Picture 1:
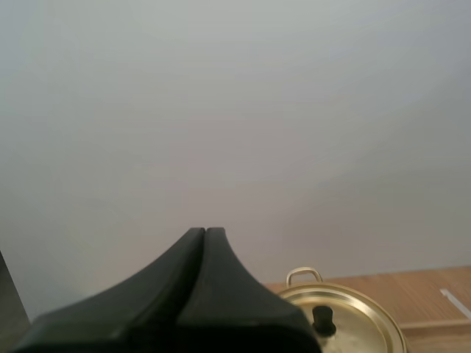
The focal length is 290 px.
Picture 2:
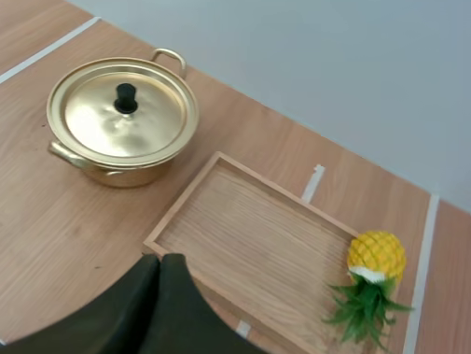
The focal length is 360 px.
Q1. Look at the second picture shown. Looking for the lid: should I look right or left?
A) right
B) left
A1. B

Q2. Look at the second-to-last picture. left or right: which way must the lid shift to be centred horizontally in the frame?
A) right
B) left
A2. B

